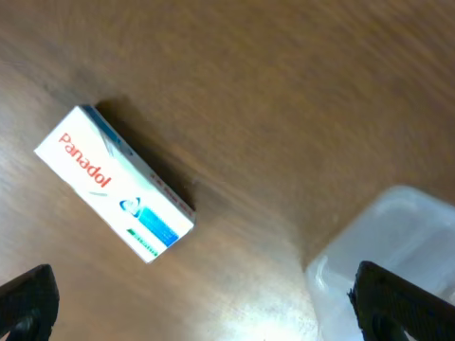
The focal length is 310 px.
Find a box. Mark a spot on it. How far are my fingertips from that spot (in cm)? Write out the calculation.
Where the fingertips would meet: pixel (205, 280), depth ≈ 9.5 cm
Box: pixel (84, 151), depth ≈ 22.0 cm
Forward = object depth - fingertip depth = 22.0 - 9.5 = 12.5 cm
Right of the fingertips ≈ -8.7 cm
Down from the fingertips ≈ -4.8 cm
Straight-line distance = √(forward² + right² + down²) = √(12.5² + (-8.7)² + (-4.8)²) = 16.0 cm
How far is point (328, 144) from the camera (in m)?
0.233
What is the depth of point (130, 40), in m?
0.226
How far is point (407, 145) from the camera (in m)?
0.228
